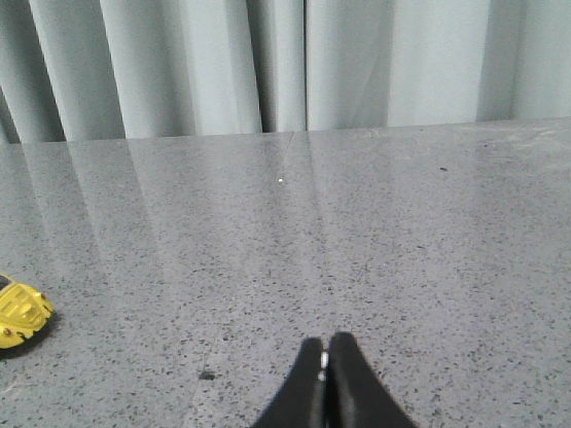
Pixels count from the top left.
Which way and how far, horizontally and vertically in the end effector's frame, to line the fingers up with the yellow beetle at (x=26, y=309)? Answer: You'd move 6.3 inches left and 2.4 inches down.
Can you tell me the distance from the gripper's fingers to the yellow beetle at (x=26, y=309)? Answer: About 8.8 inches straight-line.
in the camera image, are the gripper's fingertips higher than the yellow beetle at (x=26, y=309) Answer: No.
